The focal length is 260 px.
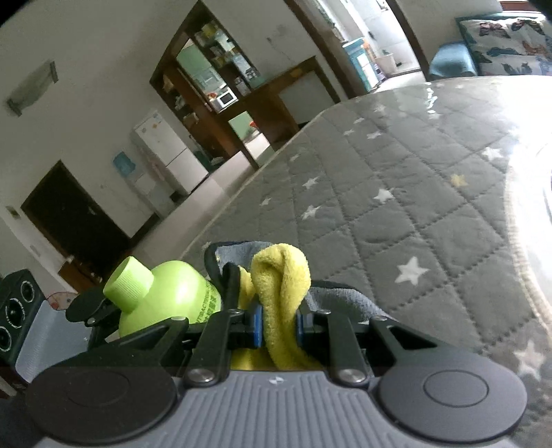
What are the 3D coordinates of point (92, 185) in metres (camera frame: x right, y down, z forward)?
(-2.793, -0.831, 3.095)

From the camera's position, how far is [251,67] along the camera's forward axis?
7.143ft

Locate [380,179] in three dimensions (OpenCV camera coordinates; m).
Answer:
(0.106, -0.062, 0.242)

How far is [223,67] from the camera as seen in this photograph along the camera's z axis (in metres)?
2.454

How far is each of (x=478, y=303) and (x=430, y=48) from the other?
1.903m

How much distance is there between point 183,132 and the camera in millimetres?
3703

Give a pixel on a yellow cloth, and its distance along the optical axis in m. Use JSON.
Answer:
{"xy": [281, 293], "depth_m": 0.110}

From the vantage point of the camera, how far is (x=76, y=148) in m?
2.789

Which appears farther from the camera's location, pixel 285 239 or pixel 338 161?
pixel 338 161

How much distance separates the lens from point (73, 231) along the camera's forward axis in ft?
10.255

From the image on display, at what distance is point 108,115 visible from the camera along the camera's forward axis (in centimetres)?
293.0

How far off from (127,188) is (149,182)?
38.2 centimetres

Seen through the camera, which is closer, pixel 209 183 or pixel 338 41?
pixel 338 41

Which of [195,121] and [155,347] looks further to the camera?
[195,121]

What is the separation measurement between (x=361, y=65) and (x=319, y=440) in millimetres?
3179

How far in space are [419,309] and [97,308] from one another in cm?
23.5

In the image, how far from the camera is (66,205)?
2.979 meters

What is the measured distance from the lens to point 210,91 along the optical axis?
11.475 ft
